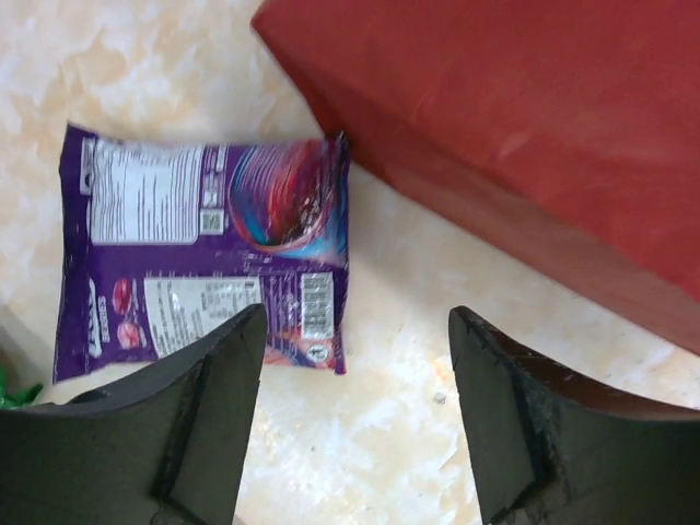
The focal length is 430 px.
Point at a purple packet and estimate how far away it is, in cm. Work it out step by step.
Location: (183, 235)
Endpoints: (64, 253), (346, 260)
Apparent size = √((346 − 64)² + (260 − 253)²) = 282 px
Physical size ≈ 14.2 cm
Distance from the camera = focal length × physical size / apparent size = 430 × 14.2 / 282 = 21.7 cm
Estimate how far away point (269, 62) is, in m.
0.24
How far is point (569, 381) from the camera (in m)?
0.08
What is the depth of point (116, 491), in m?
0.06
